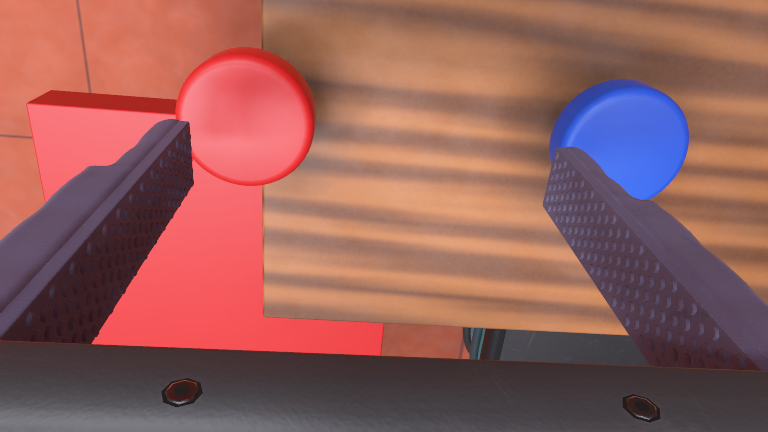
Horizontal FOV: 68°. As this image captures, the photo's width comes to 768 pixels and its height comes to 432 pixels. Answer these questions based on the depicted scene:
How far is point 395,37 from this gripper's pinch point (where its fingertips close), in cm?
8.4

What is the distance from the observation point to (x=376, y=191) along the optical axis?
29.6 centimetres

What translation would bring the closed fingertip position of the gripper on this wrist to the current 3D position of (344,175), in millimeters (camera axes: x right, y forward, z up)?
(-17, 84, 2)

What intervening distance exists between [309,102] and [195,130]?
0.05 m

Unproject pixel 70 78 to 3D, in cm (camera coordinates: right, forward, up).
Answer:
(-55.7, 101.9, 24.4)

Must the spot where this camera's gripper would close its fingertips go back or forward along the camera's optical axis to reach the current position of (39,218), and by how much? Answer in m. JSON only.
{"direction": "back", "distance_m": 0.081}

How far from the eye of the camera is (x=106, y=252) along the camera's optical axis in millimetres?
133

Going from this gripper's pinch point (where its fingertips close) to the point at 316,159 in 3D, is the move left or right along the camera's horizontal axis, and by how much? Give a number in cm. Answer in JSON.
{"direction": "left", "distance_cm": 3.0}

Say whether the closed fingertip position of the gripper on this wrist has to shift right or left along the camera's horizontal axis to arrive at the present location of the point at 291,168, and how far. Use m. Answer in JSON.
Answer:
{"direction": "left", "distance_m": 0.035}

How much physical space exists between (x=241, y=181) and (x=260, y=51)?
0.05 metres

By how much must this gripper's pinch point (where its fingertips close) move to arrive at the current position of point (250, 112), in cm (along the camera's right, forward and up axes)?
(-5.0, 2.2, 2.3)

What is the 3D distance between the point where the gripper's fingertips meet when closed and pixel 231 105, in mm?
66

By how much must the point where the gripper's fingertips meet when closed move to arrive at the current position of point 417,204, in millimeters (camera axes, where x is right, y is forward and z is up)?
(21, 93, -12)

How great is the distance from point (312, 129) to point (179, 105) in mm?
53

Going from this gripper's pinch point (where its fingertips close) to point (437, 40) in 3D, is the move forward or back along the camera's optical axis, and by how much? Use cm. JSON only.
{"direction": "forward", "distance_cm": 5.6}

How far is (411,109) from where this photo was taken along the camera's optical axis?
0.28 m

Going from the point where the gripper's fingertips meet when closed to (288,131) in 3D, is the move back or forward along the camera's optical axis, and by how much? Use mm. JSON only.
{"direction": "forward", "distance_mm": 26}

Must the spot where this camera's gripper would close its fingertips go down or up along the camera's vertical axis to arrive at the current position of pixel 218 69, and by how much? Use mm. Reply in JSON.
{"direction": "up", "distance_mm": 38}

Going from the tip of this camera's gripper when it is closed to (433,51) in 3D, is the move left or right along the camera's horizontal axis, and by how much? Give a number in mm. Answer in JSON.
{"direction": "right", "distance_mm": 26}

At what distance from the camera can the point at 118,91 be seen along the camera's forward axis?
103.2 cm
